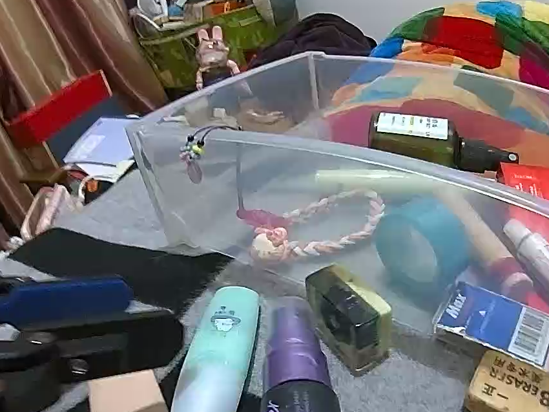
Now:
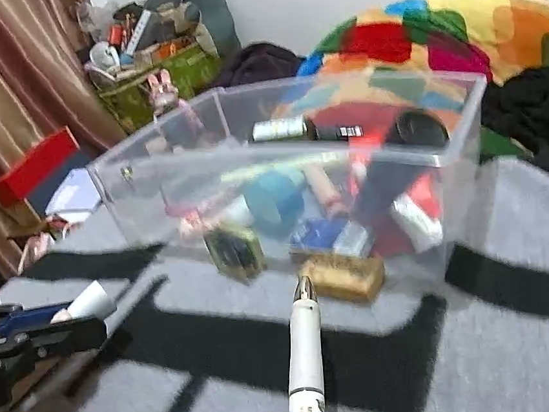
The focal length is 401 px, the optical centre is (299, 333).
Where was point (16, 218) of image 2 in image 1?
[32, 161]
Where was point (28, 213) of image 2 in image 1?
[45, 158]
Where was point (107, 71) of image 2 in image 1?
[153, 19]
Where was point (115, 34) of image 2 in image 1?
out of view
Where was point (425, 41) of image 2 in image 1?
[517, 50]
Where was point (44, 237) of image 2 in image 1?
[59, 189]
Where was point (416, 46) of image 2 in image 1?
[507, 54]
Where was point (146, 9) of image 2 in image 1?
out of view
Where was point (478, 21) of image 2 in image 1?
out of view
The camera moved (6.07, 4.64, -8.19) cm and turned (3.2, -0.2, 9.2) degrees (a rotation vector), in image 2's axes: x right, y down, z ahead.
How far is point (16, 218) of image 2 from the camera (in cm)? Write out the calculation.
Match in image 1: (32, 161)
Lens distortion: too large to triangulate
Estimated depth ≈ 100.9 cm
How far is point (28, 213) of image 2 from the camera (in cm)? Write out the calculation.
Match in image 1: (45, 158)
Lens distortion: too large to triangulate
Estimated depth ≈ 95.7 cm
